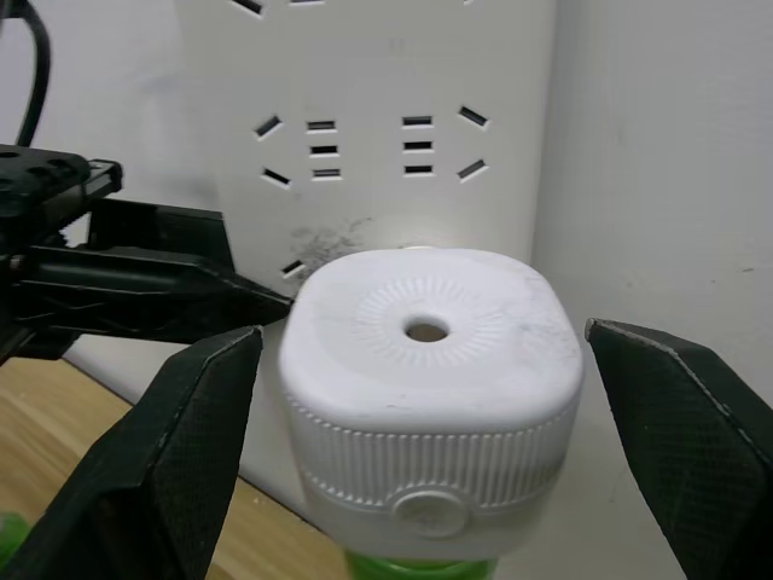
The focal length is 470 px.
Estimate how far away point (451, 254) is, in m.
0.111
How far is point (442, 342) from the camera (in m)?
0.089
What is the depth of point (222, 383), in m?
0.077
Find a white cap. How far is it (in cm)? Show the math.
Position in the image: (430, 363)
Edges: (289, 404), (576, 404)
Size in pixels = 576 - 289 = 287 px
Physical size ~ 5.0 cm
Distance from the camera = focal length * physical size / size in pixels = 470 * 5.0 / 287 = 8.2 cm
